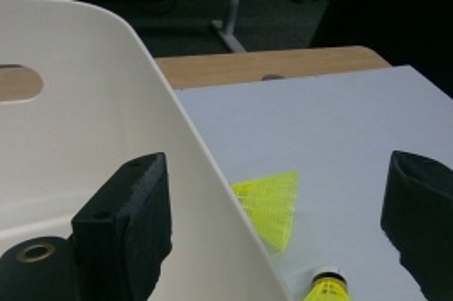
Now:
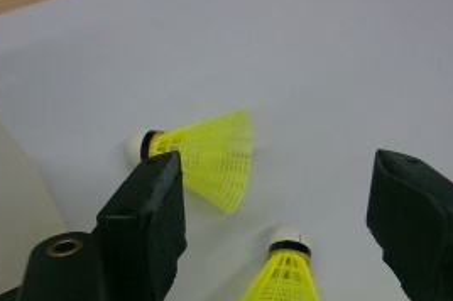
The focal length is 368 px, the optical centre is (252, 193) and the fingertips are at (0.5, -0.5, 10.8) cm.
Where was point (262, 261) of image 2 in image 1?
[307, 290]
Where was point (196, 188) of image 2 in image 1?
[256, 230]
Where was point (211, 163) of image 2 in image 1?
[268, 212]
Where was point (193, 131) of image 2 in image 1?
[255, 185]
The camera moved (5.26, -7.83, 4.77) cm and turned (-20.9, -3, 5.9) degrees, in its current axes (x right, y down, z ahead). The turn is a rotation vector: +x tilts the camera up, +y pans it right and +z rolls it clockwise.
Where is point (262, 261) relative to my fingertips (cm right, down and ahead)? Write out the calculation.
Match in image 1: (307, 290)
Lens distortion: small
With the camera's turn undone = (307, 290) rotated by (20.9, 3, -5.9) degrees = (328, 147)
Parallax in y = 147 − 261 = -114 px
Pixels from centre = 147 − 193 = -46 px
Depth = (focal length × move down − pixels from centre × move ahead) / parallax = (368 × (-7.83) − (-46) × 4.77) / (-114) = (-2881.44 − (-219.42)) / (-114) = -2662.02 / (-114) = 23.4 cm
Right of the camera = (x − centre x) × depth / focal length = (262 − 252) × 23.4 / 368 = 0.6 cm
Down from the camera = (y − centre y) × depth / focal length = (261 − 193) × 23.4 / 368 = 4.3 cm
Offset = (right, down, depth) − fingertips = (0.6, 4.3, 23.4) − (0.5, -0.5, 10.8) = (0.1, 4.8, 12.6) cm
Between the fingers? no
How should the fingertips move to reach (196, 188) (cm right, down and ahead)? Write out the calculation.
Match in image 1: (256, 230)
Lens distortion: small
With the camera's turn undone = (256, 230) rotated by (20.9, 3, -5.9) degrees = (273, 92)
Parallax in y = 92 − 188 = -96 px
Pixels from centre = 92 − 193 = -101 px
Depth = (focal length × move down − pixels from centre × move ahead) / parallax = (368 × (-7.83) − (-101) × 4.77) / (-96) = (-2881.44 − (-481.77)) / (-96) = -2399.67 / (-96) = 25.0 cm
Right of the camera = (x − centre x) × depth / focal length = (196 − 252) × 25.0 / 368 = -3.8 cm
Down from the camera = (y − centre y) × depth / focal length = (188 − 193) × 25.0 / 368 = -0.3 cm
Offset = (right, down, depth) − fingertips = (-3.8, -0.3, 25.0) − (0.5, -0.5, 10.8) = (-4.3, 0.2, 14.2) cm
Between the fingers? no
